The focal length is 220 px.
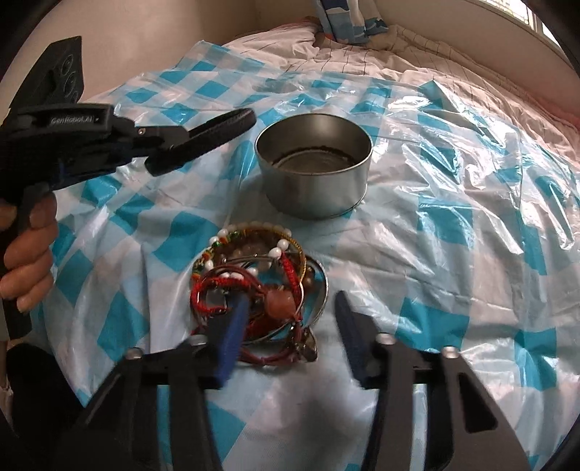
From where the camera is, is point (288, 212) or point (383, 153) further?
point (383, 153)

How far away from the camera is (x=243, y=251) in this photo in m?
0.168

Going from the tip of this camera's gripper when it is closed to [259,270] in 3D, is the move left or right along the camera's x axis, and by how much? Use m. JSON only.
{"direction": "left", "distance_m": 0.023}

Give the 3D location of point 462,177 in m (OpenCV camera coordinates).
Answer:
(0.195, -0.075, 0.191)

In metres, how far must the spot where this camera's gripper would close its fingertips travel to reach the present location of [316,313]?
0.017

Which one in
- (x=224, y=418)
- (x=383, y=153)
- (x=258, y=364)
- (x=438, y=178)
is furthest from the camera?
(x=383, y=153)

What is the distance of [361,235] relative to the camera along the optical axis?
0.543 ft

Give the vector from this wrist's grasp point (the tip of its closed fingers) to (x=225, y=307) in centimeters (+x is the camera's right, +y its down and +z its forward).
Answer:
(-4.2, 0.3, 0.0)

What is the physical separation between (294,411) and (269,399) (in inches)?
0.57

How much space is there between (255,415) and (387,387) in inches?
2.99

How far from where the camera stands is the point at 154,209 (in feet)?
0.687

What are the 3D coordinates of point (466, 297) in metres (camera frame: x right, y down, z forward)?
(0.126, 0.039, 0.119)

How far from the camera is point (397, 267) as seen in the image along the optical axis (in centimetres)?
14.5

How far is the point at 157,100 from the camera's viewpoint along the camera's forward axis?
1.018 ft

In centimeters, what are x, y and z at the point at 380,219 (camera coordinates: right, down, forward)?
(7.3, -1.9, 17.1)

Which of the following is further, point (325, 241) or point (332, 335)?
point (325, 241)

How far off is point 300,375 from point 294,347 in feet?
0.057

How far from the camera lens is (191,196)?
8.49 inches

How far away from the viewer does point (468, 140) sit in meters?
0.228

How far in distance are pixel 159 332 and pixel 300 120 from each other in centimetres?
21.3

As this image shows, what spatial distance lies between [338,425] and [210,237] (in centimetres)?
16.1

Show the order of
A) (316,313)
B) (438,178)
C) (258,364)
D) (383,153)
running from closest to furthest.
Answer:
(258,364), (316,313), (438,178), (383,153)

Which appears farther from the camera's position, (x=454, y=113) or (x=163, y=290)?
(x=454, y=113)

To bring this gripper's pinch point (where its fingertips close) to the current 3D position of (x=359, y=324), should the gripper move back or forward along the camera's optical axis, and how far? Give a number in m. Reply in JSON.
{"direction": "back", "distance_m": 0.043}

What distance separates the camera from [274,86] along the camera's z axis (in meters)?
0.393

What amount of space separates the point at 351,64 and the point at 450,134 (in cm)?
41.8

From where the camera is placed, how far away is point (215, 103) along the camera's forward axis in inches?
14.31
